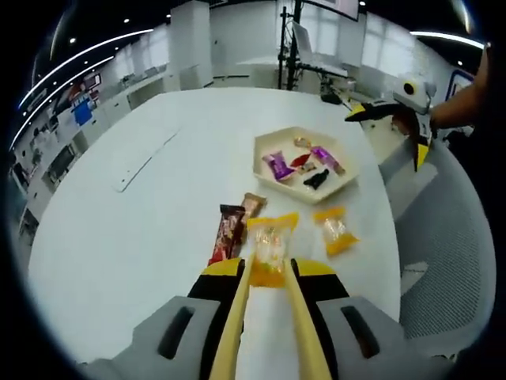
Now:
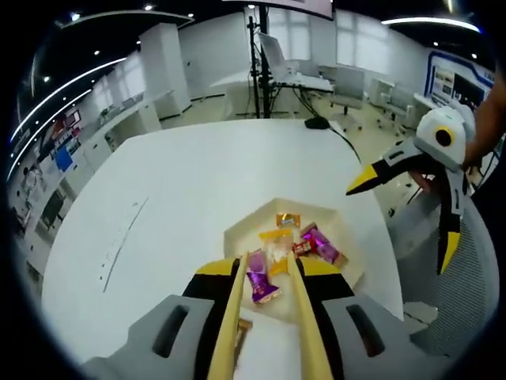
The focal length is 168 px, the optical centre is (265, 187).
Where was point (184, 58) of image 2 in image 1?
[212, 36]
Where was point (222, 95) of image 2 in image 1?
[246, 76]
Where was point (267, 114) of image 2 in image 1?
[290, 89]
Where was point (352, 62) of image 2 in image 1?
[376, 65]
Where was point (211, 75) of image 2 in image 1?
[237, 56]
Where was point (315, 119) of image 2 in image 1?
[330, 95]
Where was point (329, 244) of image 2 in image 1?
[331, 156]
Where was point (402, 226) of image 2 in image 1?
[390, 166]
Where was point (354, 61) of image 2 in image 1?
[378, 64]
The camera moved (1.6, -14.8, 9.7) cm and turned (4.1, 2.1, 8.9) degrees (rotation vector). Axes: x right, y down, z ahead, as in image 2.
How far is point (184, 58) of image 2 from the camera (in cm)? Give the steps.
Same point in image 1: (212, 36)
Lens distortion: too large to triangulate
Depth ≈ 306.1 cm
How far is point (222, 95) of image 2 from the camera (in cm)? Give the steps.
Same point in image 1: (246, 76)
Lens distortion: too large to triangulate
Depth ≈ 398.5 cm
